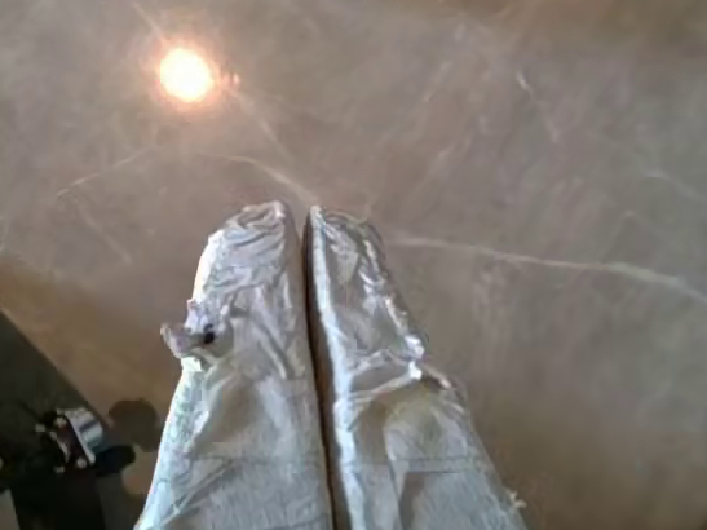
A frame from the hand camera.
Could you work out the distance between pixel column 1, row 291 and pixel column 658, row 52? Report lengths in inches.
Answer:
About 21.0 inches
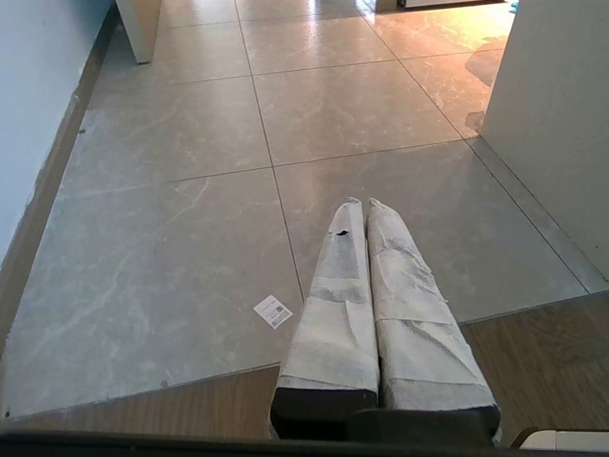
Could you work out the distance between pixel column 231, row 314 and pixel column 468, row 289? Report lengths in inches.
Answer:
About 20.8 inches
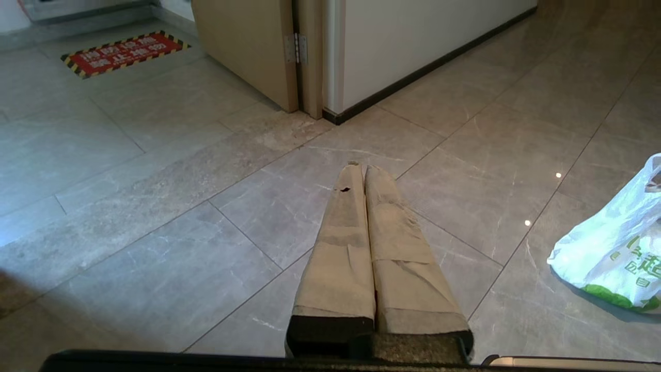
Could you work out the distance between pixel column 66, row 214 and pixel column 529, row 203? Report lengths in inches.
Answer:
About 57.5 inches
